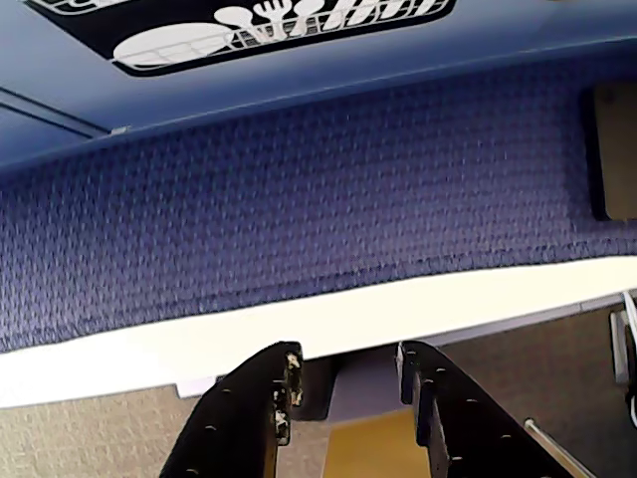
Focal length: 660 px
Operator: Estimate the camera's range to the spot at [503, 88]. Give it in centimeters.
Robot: 30 cm.
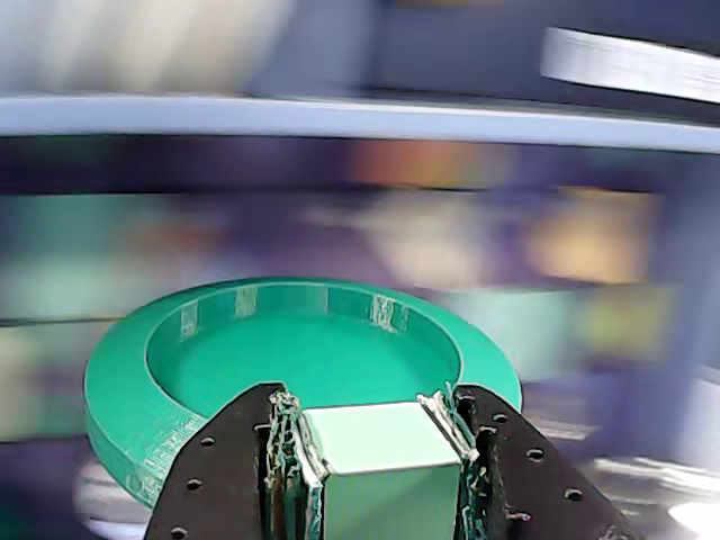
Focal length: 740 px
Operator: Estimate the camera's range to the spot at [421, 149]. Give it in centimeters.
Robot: 40 cm.
